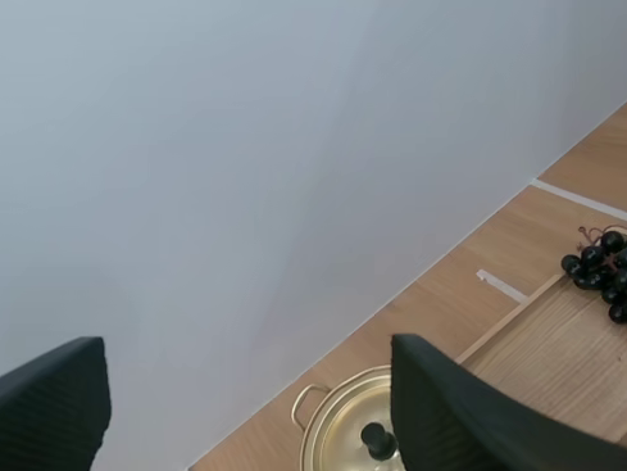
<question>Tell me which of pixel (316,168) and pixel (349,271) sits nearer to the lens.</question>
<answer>pixel (316,168)</answer>
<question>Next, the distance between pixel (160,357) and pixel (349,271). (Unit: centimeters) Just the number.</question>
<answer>24</answer>
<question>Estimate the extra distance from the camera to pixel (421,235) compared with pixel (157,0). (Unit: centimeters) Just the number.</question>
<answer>26</answer>
